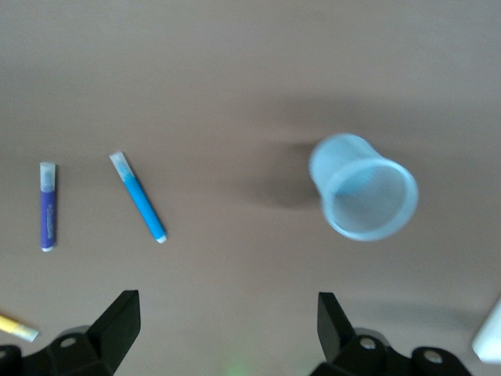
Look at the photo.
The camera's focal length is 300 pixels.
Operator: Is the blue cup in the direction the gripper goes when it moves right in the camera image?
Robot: yes
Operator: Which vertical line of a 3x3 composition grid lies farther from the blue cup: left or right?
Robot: left
